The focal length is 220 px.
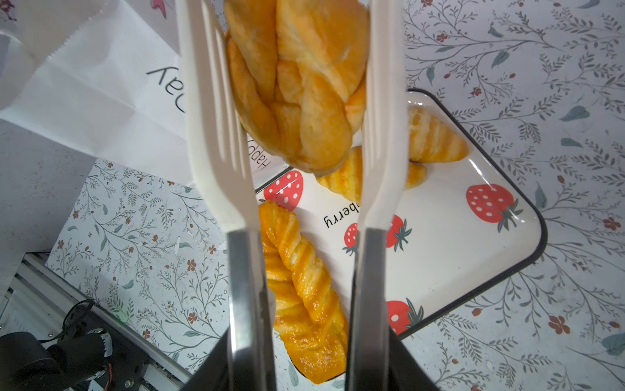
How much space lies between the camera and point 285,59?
0.085 metres

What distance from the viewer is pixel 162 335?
0.364m

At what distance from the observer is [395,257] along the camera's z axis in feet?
0.986

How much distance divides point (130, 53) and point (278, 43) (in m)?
0.141

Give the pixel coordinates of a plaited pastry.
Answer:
(297, 85)

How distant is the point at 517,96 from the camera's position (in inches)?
12.24

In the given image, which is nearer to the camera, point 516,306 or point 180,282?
point 516,306

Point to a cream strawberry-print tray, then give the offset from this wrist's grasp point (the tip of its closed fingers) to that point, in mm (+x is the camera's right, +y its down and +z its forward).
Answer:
[439, 243], offset (174, 16, 196)

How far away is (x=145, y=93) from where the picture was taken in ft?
0.585

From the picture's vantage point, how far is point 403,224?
307mm

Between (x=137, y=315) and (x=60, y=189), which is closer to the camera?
(x=137, y=315)

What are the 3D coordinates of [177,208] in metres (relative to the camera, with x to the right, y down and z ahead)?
(-0.251, 0.031, 0.414)

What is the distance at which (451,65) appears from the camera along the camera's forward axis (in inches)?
13.57

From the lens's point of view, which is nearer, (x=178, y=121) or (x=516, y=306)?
(x=178, y=121)

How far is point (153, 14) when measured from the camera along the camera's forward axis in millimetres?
150

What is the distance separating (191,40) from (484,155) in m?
0.349

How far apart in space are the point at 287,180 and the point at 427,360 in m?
0.294

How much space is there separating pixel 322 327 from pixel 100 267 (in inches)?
18.03

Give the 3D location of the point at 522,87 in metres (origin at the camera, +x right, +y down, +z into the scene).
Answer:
(0.304, -0.138, 0.312)
